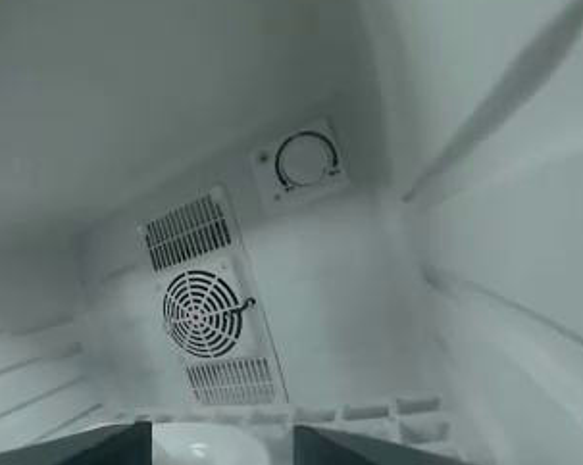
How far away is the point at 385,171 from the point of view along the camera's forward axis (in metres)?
0.19

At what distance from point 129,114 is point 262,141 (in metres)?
0.10

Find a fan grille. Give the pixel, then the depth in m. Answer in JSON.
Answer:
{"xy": [199, 308], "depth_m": 0.230}

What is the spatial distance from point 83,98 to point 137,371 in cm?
26.9

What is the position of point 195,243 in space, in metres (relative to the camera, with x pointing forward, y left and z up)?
(0.242, 0.082, -0.008)

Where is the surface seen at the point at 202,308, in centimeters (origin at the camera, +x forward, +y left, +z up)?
(23.0, 7.3, -6.3)

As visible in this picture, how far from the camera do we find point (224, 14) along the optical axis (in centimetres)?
11.5

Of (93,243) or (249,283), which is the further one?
(93,243)

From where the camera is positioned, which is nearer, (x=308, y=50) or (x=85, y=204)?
(x=308, y=50)

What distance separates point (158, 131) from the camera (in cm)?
18.2

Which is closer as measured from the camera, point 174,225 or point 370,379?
point 370,379

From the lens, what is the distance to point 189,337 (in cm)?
23.6

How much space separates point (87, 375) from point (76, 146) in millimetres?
260

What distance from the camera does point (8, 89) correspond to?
0.299 ft

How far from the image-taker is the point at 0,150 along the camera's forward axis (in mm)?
120

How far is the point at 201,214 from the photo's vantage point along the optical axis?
0.24m

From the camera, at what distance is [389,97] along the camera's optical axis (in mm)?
125

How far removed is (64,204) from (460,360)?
309mm
